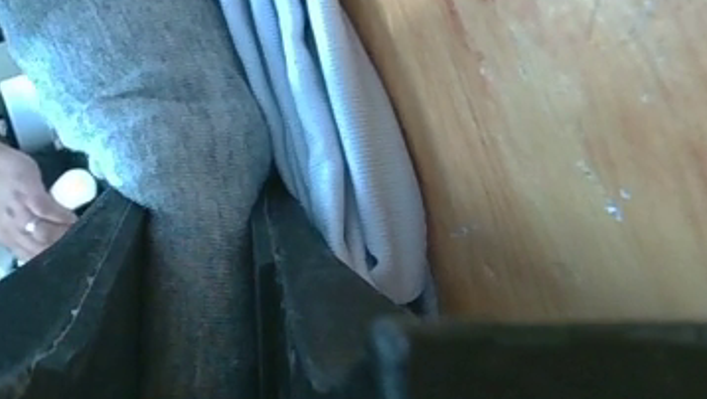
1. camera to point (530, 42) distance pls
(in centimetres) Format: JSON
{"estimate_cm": 8.6}
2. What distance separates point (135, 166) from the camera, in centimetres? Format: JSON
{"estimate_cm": 12.0}
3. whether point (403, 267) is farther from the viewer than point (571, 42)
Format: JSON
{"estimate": true}
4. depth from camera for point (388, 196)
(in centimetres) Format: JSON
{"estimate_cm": 12.1}
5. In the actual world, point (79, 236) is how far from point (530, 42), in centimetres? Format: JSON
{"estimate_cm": 6.2}
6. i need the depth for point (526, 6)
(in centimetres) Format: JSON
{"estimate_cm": 8.4}
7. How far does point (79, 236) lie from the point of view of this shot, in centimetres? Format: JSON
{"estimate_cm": 11.0}
